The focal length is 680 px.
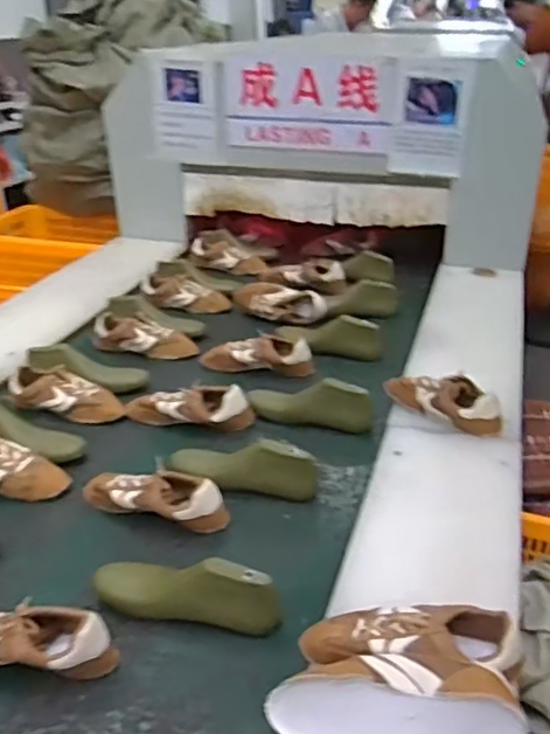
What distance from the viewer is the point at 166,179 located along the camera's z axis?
7.313ft

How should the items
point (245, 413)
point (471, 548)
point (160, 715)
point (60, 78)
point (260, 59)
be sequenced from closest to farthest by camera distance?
point (160, 715) < point (471, 548) < point (245, 413) < point (260, 59) < point (60, 78)

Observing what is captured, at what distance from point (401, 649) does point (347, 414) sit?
0.617 metres

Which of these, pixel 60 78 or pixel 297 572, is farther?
pixel 60 78

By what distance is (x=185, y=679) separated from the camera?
830 mm

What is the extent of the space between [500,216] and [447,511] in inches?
45.90

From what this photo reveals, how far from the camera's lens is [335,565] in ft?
3.177

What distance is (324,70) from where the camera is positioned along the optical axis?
76.45 inches

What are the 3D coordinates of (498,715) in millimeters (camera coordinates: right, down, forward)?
(223, 348, 632)

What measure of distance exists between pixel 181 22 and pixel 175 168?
814mm

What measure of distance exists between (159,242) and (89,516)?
51.06 inches

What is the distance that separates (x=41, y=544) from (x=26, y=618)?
23.6cm

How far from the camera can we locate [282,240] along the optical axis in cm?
243.0

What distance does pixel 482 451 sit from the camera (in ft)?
3.767

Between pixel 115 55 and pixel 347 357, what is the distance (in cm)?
150.5

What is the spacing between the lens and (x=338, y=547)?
100.0cm

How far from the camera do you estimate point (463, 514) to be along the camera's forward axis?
1.016m

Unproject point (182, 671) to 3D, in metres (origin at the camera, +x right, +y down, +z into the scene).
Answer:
(-0.116, 0.390, 0.842)

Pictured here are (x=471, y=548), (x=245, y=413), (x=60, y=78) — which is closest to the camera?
(x=471, y=548)

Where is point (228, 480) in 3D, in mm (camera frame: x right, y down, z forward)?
(-76, 195, 1133)

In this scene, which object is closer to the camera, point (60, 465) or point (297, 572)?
point (297, 572)

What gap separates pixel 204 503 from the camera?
1.033 m
